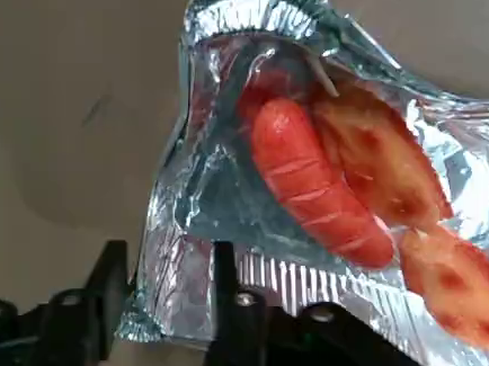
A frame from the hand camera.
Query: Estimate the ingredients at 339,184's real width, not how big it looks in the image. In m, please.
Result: 0.03 m
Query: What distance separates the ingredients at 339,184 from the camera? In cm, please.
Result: 18 cm
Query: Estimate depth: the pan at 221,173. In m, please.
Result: 0.18 m
